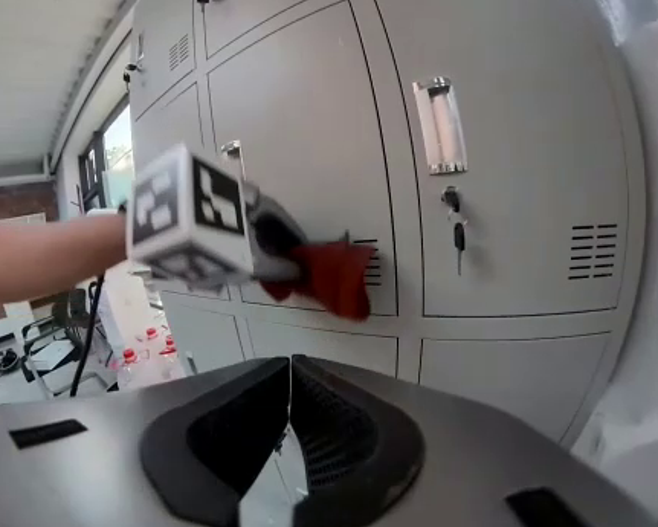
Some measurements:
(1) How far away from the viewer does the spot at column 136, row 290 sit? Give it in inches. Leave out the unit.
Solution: 48.0
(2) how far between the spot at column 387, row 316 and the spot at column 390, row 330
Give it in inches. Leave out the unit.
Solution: 0.8
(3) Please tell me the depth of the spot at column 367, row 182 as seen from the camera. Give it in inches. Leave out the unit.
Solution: 10.2
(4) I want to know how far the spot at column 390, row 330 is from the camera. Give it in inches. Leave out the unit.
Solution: 11.9
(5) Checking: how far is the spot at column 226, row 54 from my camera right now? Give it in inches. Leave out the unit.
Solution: 10.3
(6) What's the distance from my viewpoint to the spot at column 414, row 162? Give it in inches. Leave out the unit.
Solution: 9.3
